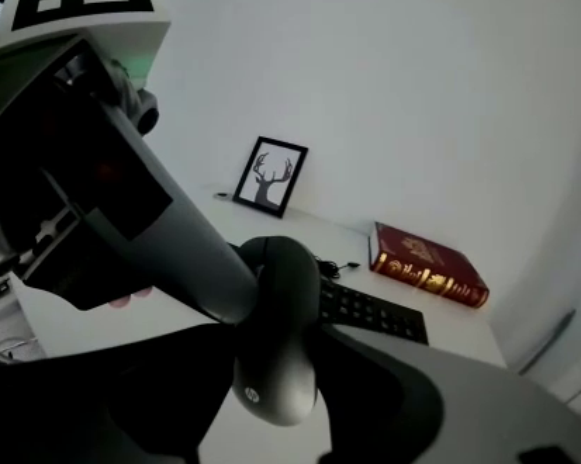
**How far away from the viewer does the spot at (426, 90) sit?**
402 mm.

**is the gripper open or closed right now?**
closed around an object

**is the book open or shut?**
The book is shut and lying flat on the table.

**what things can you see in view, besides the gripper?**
HP mouse, keyboard, thick red book, framed deer picture, cable

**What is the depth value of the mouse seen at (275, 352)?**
91 mm.

